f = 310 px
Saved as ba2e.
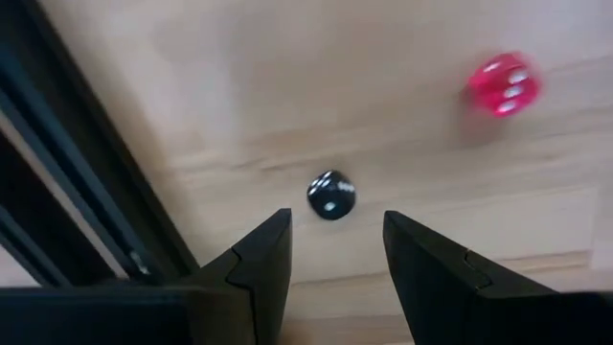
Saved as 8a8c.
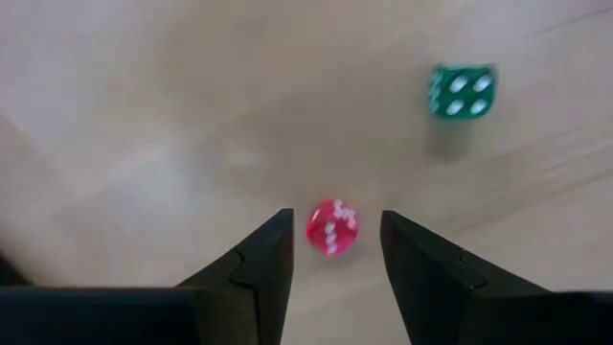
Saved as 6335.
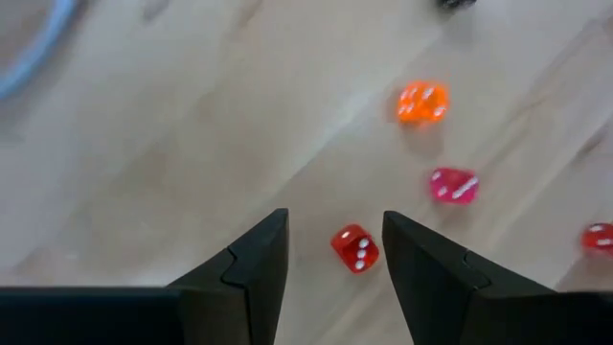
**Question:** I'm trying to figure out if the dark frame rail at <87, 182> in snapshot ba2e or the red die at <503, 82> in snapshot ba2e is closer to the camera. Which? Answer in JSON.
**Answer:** {"estimate": "red die"}

